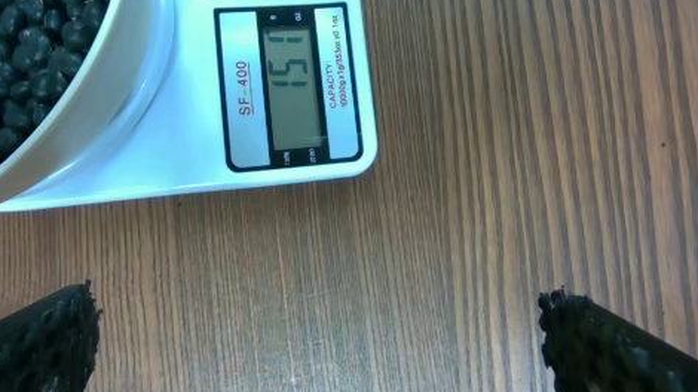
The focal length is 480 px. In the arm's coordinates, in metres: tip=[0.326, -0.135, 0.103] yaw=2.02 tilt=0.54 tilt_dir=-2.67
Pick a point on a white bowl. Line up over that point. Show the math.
White bowl: pixel (128, 31)
Spot straight below the gripper: (334, 241)
Offset right in the image ≈ -0.053 m
Offset up in the image ≈ 0.065 m
Image right, in the arm's axes = (cos(yaw), sin(yaw)) = (cos(2.02), sin(2.02)) = (-0.434, 0.901)
Image up, in the arm's axes = (-sin(yaw), cos(yaw)) = (-0.901, -0.434)
Move = offset right × image right + offset up × image up = -0.053 × (-0.434, 0.901) + 0.065 × (-0.901, -0.434) = (-0.036, -0.076) m
Target = tip + move = (0.326, -0.135) + (-0.036, -0.076) = (0.290, -0.211) m
Distance to move = √((-0.036)² + (-0.076)²) = 0.084 m
Lined up before the move (within 0.02 m)? 0.084 ≥ 0.02, so no
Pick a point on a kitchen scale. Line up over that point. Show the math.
Kitchen scale: pixel (247, 113)
Spot straight below the gripper: (334, 241)
Offset right in the image ≈ -0.035 m
Offset up in the image ≈ 0.054 m
Image right, in the arm's axes = (cos(yaw), sin(yaw)) = (cos(2.02), sin(2.02)) = (-0.434, 0.901)
Image up, in the arm's axes = (-sin(yaw), cos(yaw)) = (-0.901, -0.434)
Move = offset right × image right + offset up × image up = -0.035 × (-0.434, 0.901) + 0.054 × (-0.901, -0.434) = (-0.033, -0.055) m
Target = tip + move = (0.326, -0.135) + (-0.033, -0.055) = (0.293, -0.190) m
Distance to move = √((-0.033)² + (-0.055)²) = 0.064 m
Lined up before the move (within 0.02 m)? 0.064 ≥ 0.02, so no
